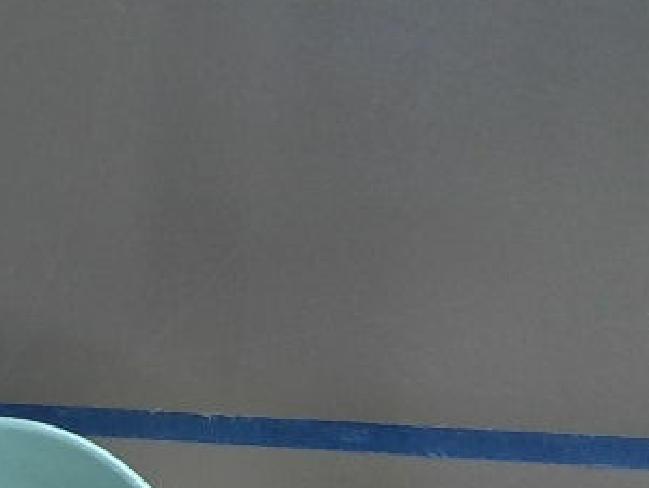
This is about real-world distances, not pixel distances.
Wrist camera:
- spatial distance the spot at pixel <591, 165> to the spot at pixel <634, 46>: 43 mm
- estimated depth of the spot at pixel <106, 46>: 357 mm
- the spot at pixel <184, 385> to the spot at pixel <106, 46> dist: 123 mm
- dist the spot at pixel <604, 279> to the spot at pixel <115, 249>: 166 mm
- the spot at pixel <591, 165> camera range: 337 mm
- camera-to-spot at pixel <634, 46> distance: 342 mm
